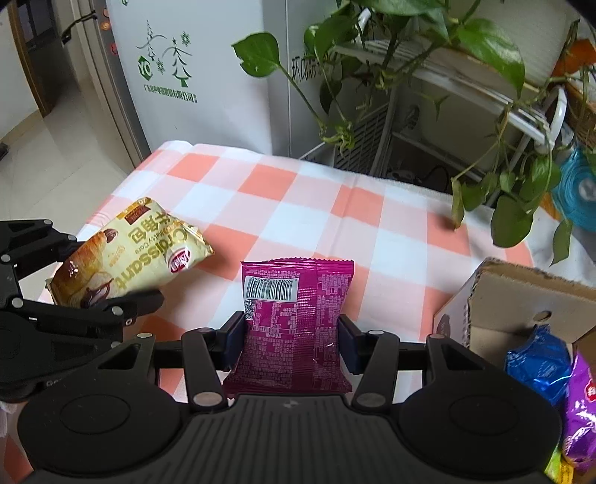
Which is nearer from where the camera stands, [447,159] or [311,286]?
[311,286]

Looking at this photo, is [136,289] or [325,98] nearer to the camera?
[136,289]

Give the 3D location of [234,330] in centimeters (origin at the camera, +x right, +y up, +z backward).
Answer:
(-2.4, -3.3, -11.6)

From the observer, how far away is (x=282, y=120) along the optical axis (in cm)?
32.1

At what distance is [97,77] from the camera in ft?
1.492

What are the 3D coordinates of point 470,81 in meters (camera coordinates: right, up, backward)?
(0.164, 0.157, -0.174)

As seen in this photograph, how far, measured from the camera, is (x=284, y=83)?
280mm

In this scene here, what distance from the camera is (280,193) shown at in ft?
0.992

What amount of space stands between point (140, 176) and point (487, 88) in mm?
419

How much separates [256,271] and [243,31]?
0.855ft

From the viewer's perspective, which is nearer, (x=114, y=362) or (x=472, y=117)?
(x=114, y=362)

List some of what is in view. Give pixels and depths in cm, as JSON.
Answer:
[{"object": "cardboard box", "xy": [522, 293], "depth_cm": 14.1}, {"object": "magenta snack packet", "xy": [294, 320], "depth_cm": 13.3}]

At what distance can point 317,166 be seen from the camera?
334 millimetres

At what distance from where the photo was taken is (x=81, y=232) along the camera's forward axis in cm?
27.1

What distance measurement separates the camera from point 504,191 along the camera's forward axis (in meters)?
0.200

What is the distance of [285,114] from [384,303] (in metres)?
0.252

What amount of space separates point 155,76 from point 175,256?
433 millimetres

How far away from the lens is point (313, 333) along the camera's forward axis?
0.129 meters
